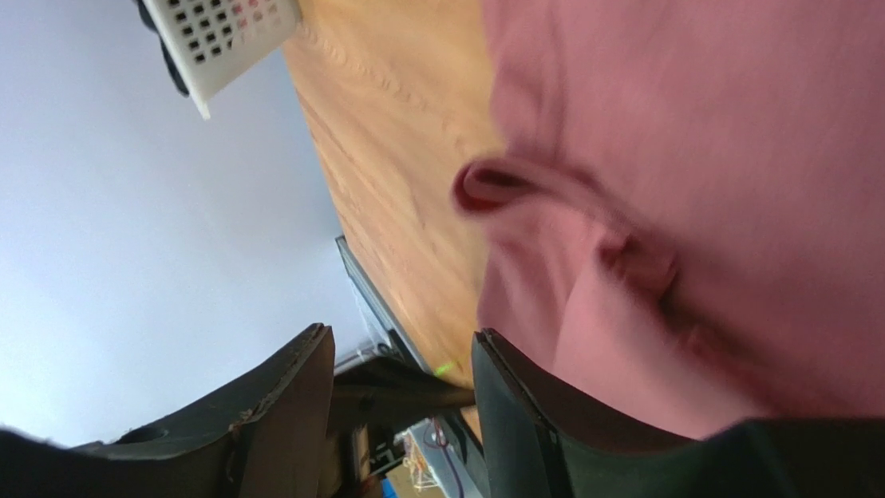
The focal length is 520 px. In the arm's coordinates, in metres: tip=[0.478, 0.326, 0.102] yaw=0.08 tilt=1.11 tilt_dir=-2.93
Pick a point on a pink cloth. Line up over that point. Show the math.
Pink cloth: at (693, 204)
Going straight down, the gripper lands at: (616, 226)
Gap right in the image ≈ 0.016 m
Gap up in the image ≈ 0.028 m
Image right, in the arm's axes = (cos(yaw), sin(yaw)) = (cos(0.08), sin(0.08)) = (0.997, 0.080)
Image up, in the arm's axes = (-sin(yaw), cos(yaw)) = (-0.080, 0.997)
Move = gap right × image right + gap up × image up = 0.016 × (0.997, 0.080) + 0.028 × (-0.080, 0.997) = (0.014, 0.029) m
Goal = tip + move = (0.478, 0.326) + (0.014, 0.029) = (0.492, 0.355) m
Distance to move = √(0.014² + 0.029²) = 0.032 m
Already lined up (within 0.02 m)? 0.032 ≥ 0.02, so no
